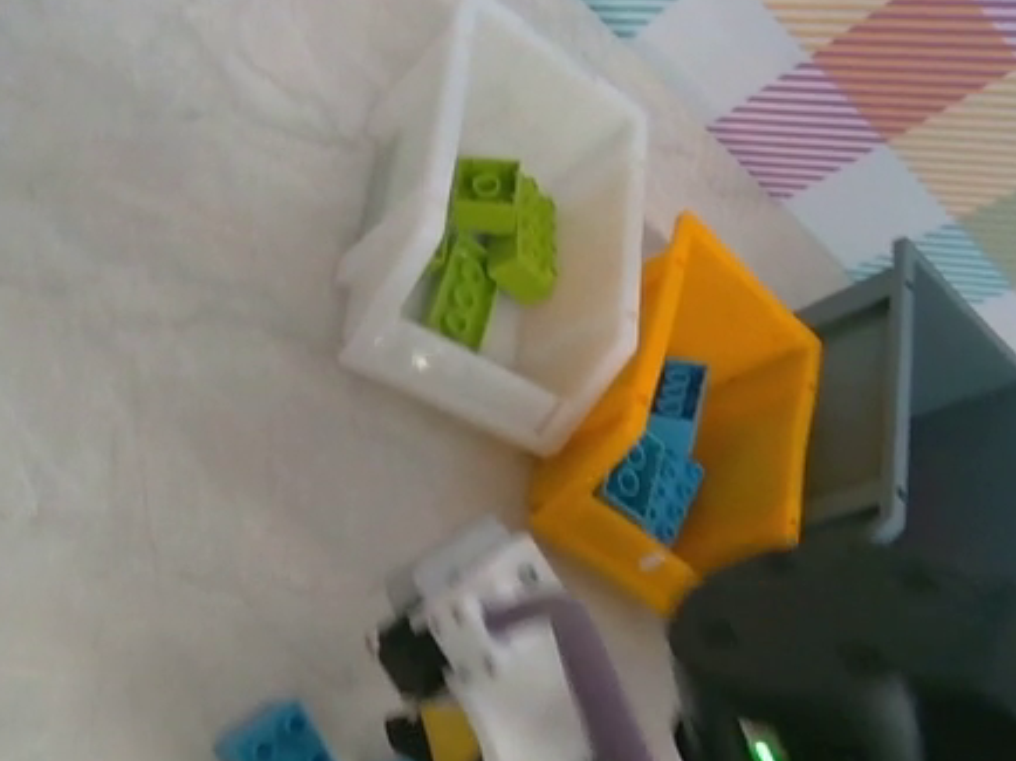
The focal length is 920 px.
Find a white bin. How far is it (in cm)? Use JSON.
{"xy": [492, 90], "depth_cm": 45.3}
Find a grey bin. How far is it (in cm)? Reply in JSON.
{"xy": [928, 401], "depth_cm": 61.2}
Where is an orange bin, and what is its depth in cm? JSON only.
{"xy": [705, 312], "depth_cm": 50.8}
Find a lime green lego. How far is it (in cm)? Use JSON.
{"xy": [460, 307], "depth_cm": 45.0}
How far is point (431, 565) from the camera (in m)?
0.239
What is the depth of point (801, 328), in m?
0.504
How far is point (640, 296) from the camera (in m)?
0.457
